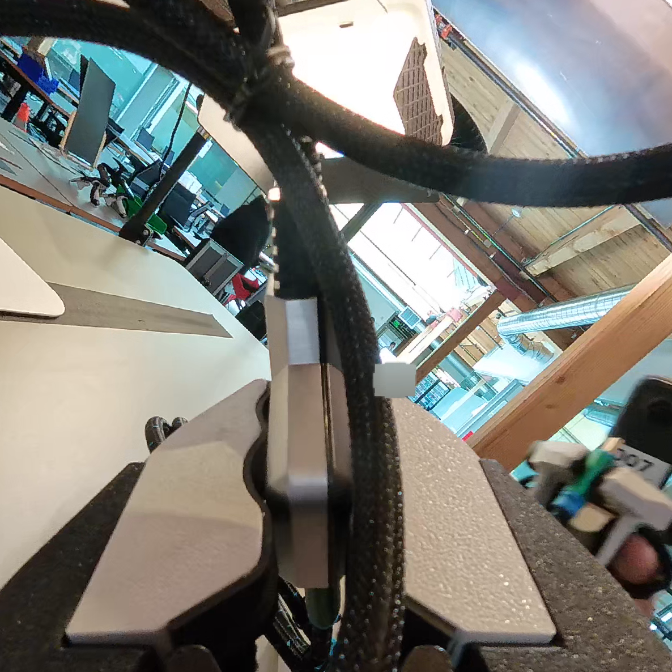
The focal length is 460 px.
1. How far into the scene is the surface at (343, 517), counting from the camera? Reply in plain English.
Along the camera's viewing axis, the surface at (343, 517) is 0.084 m out.
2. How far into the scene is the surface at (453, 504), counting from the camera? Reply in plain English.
Along the camera's viewing axis, the surface at (453, 504) is 0.080 m out.
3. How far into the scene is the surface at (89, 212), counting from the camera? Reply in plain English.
Along the camera's viewing axis, the surface at (89, 212) is 2.271 m out.
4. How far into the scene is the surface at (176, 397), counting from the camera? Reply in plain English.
Along the camera's viewing axis, the surface at (176, 397) is 0.344 m out.
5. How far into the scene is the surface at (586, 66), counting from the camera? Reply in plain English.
Along the camera's viewing axis, the surface at (586, 66) is 2.109 m out.
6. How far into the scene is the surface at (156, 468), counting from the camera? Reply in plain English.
Along the camera's viewing axis, the surface at (156, 468) is 0.086 m out.
